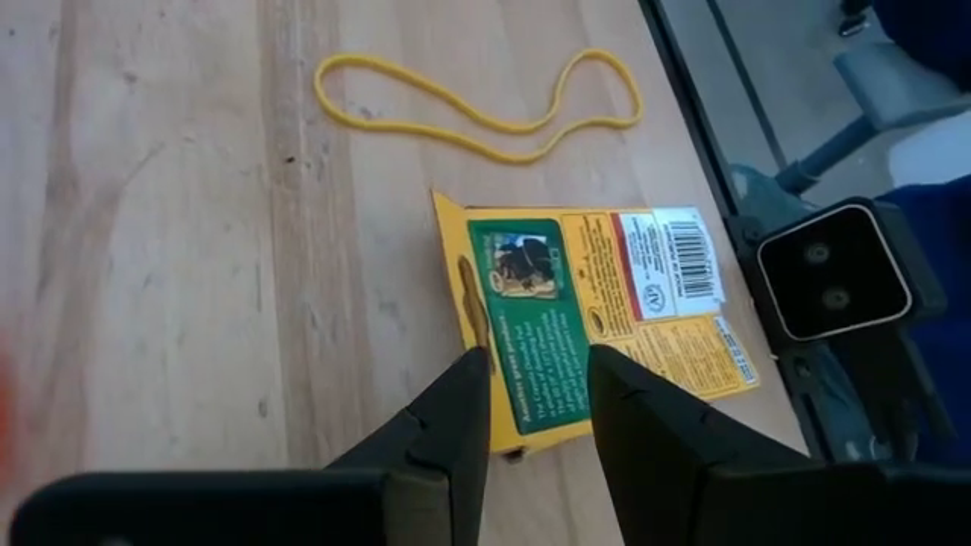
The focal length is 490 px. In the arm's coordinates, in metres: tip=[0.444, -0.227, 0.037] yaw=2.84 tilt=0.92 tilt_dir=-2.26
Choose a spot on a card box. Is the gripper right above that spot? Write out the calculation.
Card box: at (590, 328)
Spot straight below the gripper: (496, 384)
Offset right in the picture ≈ 0.032 m
Offset up in the picture ≈ 0.021 m
Picture right, in the arm's axes = (cos(yaw), sin(yaw)) = (cos(2.84), sin(2.84)) = (-0.955, 0.297)
Picture up, in the arm's axes = (-sin(yaw), cos(yaw)) = (-0.297, -0.955)
Move = offset right * picture right + offset up * picture up = 0.032 * (-0.955, 0.297) + 0.021 * (-0.297, -0.955) = (-0.037, -0.011) m
Target = tip + move = (0.444, -0.227) + (-0.037, -0.011) = (0.407, -0.238) m
Distance to move = sqrt((-0.037)^2 + (-0.011)^2) = 0.039 m
Lined up (within 0.02 m)? 0.039 >= 0.02, so no
